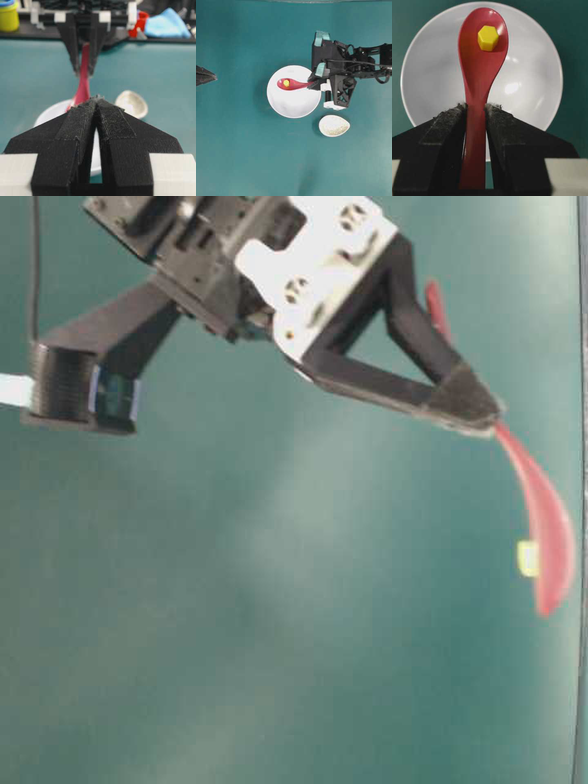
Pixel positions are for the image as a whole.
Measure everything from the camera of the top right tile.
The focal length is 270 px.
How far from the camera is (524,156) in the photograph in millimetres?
82

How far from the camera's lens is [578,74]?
32.7cm

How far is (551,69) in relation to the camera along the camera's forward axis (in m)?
0.263

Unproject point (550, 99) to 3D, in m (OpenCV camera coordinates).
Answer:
(0.059, 0.002, 0.262)

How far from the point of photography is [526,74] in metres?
0.297

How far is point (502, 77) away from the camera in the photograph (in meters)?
0.309

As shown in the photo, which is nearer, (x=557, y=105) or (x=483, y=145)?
(x=483, y=145)

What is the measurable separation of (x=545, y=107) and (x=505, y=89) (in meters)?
0.060

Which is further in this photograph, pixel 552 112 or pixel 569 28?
pixel 569 28

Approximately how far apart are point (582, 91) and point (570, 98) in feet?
0.053

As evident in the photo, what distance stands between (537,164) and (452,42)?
23.5 centimetres

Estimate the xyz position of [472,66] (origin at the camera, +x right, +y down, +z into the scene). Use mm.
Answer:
(-11, -21, 180)

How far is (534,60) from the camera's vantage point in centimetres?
28.1

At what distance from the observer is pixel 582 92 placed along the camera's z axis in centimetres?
32.4

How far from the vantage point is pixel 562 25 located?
1.095ft

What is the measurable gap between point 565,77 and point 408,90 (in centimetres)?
18.6
